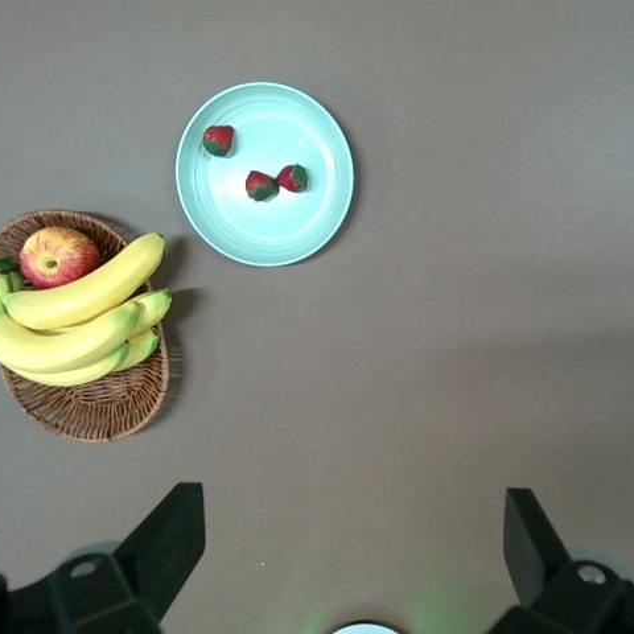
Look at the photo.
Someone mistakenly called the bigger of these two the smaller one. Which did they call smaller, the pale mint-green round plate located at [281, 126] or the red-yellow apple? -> the pale mint-green round plate
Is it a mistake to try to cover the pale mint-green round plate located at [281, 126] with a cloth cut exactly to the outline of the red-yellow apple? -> yes
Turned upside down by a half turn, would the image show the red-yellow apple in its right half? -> yes
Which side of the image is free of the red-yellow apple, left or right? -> right
